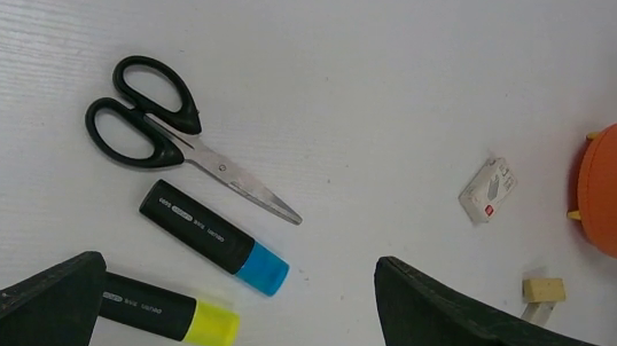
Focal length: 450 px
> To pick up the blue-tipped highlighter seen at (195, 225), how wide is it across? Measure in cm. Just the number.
2.5
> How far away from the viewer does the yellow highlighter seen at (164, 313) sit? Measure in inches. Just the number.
10.4
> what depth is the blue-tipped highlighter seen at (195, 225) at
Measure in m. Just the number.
0.273
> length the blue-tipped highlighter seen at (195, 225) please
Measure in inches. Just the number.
4.1
